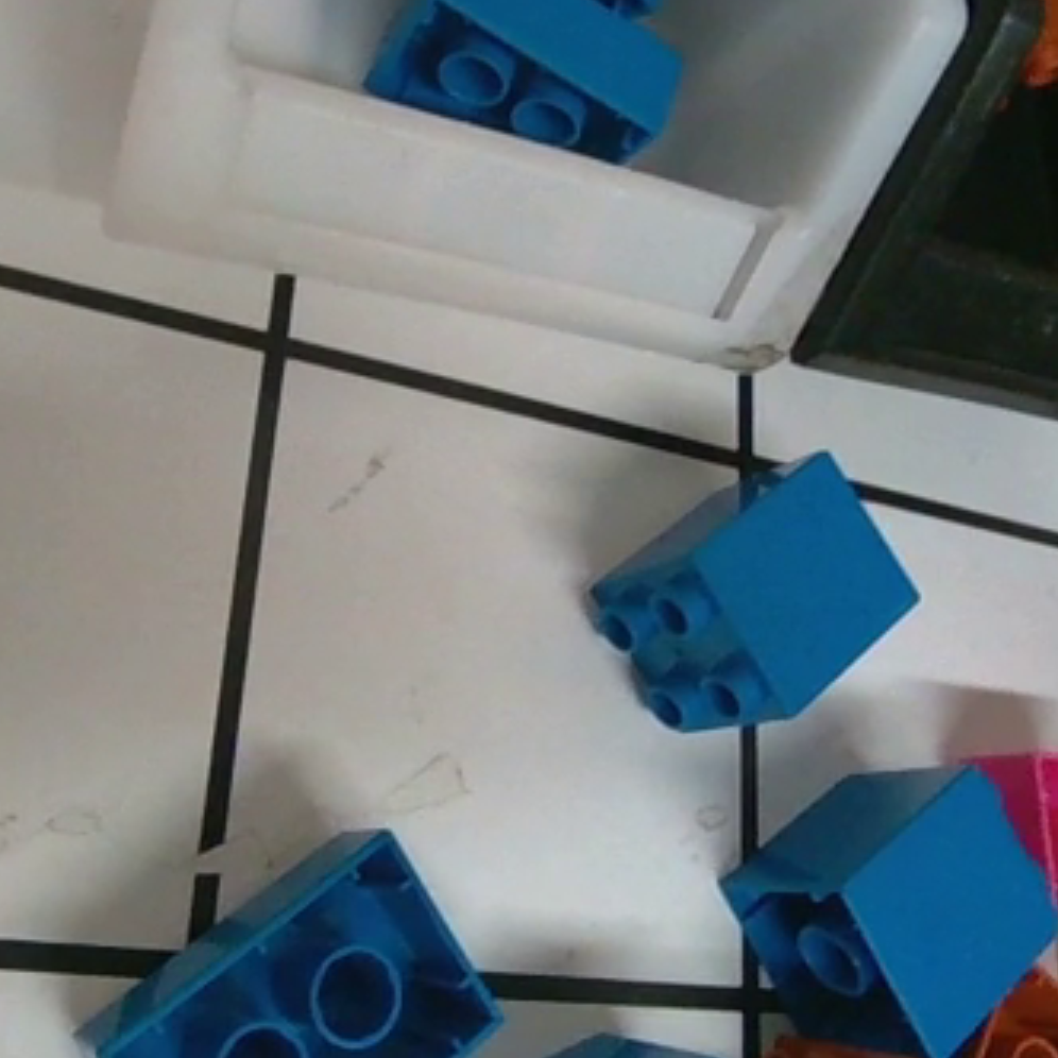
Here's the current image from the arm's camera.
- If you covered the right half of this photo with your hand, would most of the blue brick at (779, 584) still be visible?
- No.
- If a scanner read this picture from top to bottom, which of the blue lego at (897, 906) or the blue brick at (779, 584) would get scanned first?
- The blue brick.
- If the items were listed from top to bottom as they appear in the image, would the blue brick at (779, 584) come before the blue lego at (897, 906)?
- Yes.
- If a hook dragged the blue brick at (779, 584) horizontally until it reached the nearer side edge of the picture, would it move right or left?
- Right.
